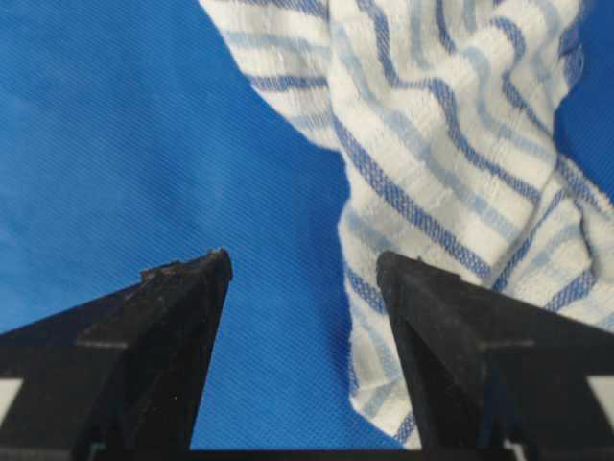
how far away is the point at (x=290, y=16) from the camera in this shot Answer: 200 mm
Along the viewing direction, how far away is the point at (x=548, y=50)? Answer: 187 mm
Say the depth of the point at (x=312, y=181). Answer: 204 mm
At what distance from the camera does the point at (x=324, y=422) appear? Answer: 192 mm
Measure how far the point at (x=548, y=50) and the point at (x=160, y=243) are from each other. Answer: 135 mm
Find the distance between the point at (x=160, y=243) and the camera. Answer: 204 mm
